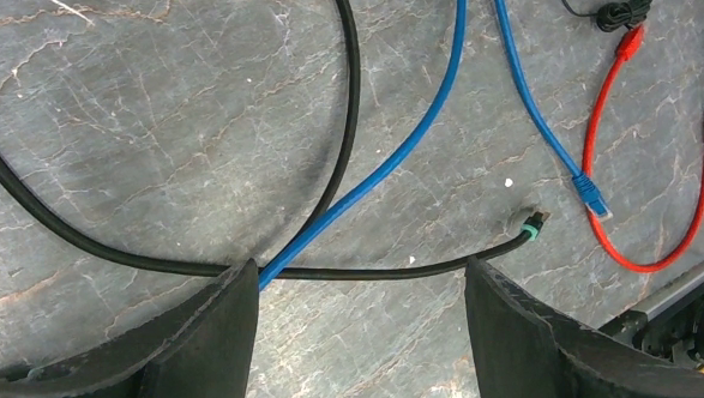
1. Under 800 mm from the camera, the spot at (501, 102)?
Yes.
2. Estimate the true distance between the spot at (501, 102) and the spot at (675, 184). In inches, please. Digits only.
9.4
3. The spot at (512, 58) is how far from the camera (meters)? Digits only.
0.361
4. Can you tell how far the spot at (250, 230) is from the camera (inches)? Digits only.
11.1
